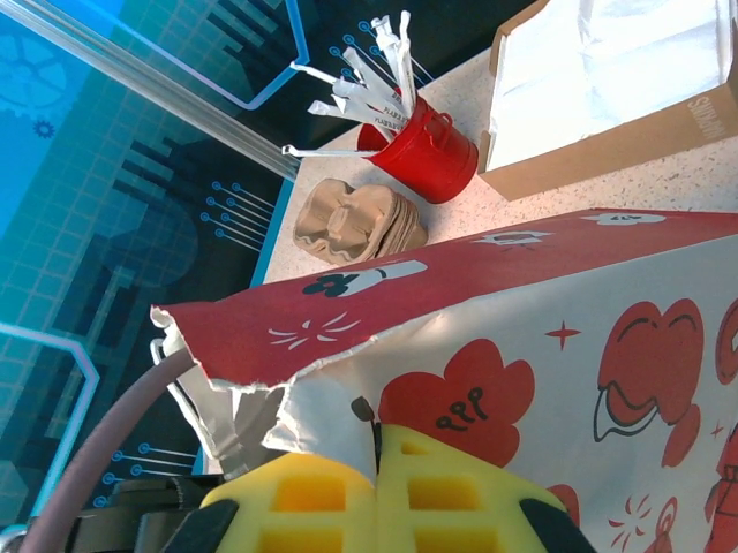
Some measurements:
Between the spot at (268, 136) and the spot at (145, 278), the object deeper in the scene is the spot at (268, 136).
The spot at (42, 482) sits 69.8 cm from the camera.
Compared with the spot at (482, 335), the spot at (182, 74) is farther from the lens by 73.7 cm.
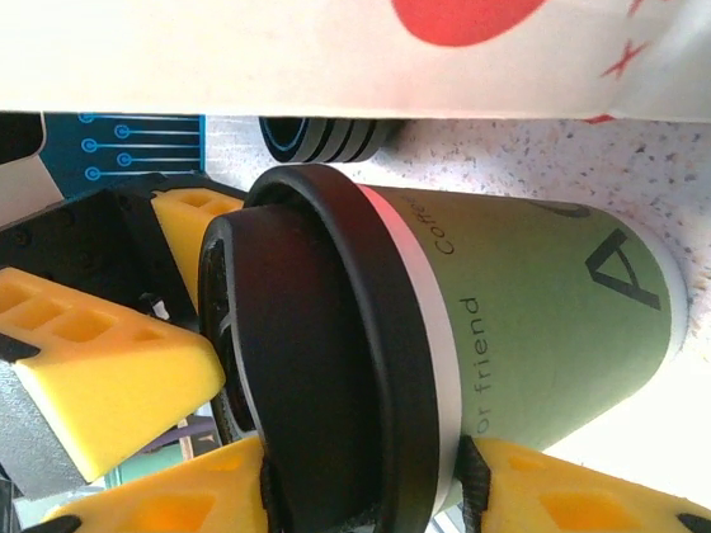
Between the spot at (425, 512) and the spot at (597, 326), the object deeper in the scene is the spot at (597, 326).
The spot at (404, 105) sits 7.8 cm from the camera.
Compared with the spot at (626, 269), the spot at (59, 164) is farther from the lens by 50.2 cm.
